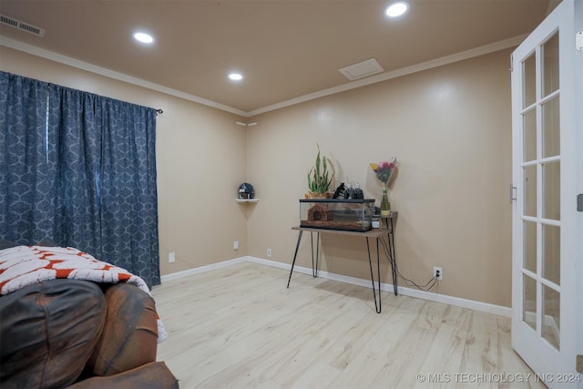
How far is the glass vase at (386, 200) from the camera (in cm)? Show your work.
Edges: (383, 184), (386, 215)
Actual size: about 32.0 cm
Size in pixels = sqrt((386 - 383)^2 + (215 - 184)^2) = 31 px
Focal length: about 270 px
Depth = focal length * actual size / size in pixels = 270 * 32.0 / 31 = 278.7 cm
